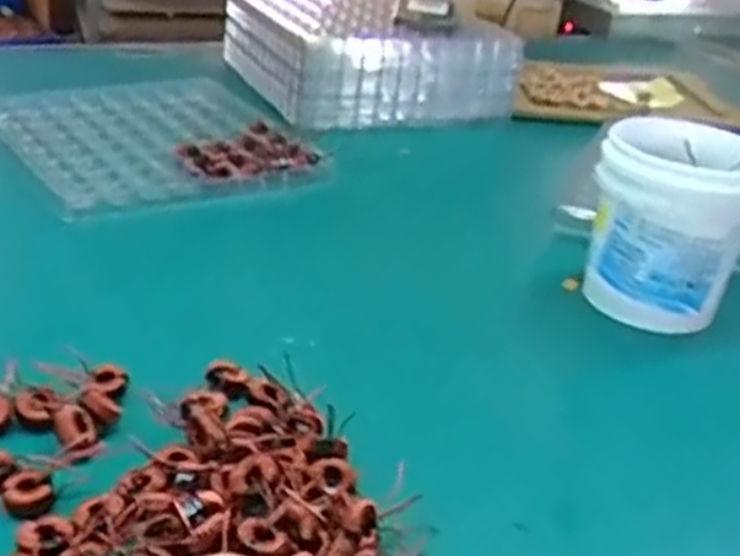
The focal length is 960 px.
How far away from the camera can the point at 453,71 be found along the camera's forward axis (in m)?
1.12

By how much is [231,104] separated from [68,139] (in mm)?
204

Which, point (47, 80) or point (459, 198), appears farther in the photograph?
point (47, 80)

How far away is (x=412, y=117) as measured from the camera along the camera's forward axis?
1.12 meters

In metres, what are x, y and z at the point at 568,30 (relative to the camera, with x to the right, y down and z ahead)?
(0.339, -0.423, 1.654)

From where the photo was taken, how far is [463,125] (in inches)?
45.21

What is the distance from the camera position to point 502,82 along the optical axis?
3.747 feet

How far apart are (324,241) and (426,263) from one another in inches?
3.75

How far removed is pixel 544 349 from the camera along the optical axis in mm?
815

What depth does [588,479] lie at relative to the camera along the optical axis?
2.800ft

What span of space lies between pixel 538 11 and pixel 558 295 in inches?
39.40

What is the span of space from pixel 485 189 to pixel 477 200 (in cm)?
3.6

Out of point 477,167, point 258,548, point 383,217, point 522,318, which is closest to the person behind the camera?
point 258,548

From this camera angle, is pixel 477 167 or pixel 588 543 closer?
pixel 588 543

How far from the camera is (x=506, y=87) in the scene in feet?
3.76

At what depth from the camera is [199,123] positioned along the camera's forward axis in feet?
3.33

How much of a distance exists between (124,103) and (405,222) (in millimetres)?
362

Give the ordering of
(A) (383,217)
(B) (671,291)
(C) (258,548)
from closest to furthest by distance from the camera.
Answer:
(C) (258,548), (B) (671,291), (A) (383,217)

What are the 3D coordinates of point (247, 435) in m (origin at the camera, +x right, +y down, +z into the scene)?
(-0.069, 0.088, 0.539)

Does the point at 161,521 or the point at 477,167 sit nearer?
the point at 161,521

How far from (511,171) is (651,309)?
317mm

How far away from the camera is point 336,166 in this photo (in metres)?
0.96

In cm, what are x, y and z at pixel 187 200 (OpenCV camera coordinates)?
(-16.9, -7.2, 88.8)
